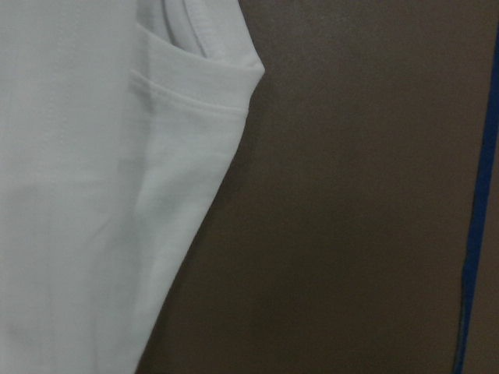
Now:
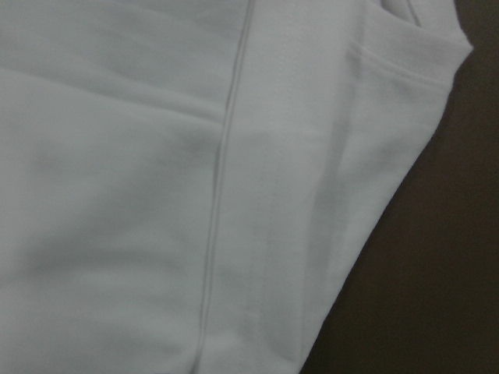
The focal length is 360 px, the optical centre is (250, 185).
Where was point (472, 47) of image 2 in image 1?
[264, 70]
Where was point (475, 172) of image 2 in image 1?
[285, 190]
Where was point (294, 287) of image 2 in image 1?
[98, 333]
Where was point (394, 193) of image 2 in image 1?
[201, 223]
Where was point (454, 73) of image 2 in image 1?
[249, 98]
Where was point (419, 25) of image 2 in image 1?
[206, 54]
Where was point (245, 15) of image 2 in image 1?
[13, 66]
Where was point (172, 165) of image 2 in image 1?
out of view
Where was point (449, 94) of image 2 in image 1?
[250, 117]
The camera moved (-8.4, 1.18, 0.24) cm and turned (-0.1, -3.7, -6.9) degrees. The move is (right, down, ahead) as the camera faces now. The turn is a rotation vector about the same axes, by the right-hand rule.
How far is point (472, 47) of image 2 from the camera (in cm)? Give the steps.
In image 1: (264, 70)
Lens distortion: small
Without the rotation = (264, 70) rotated by (0.1, 3.7, 6.9) degrees = (301, 73)
Disparity in x = 301 − 472 = -171 px
Pixels from centre = 301 − 250 = 51 px
Depth = (focal length × move right − pixels from centre × move ahead) ÷ disparity = (360 × (-8.4) − 51 × 0.24) ÷ (-171) = (-3024 − 12.24) ÷ (-171) = -3036.24 ÷ (-171) = 17.8 cm
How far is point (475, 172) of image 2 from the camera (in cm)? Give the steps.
In image 1: (285, 190)
Lens distortion: small
Without the rotation = (285, 190) rotated by (0.1, 3.7, 6.9) degrees = (308, 195)
Disparity in x = 308 − 475 = -167 px
Pixels from centre = 308 − 250 = 58 px
Depth = (focal length × move right − pixels from centre × move ahead) ÷ disparity = (360 × (-8.4) − 58 × 0.24) ÷ (-167) = (-3024 − 13.92) ÷ (-167) = -3037.92 ÷ (-167) = 18.2 cm
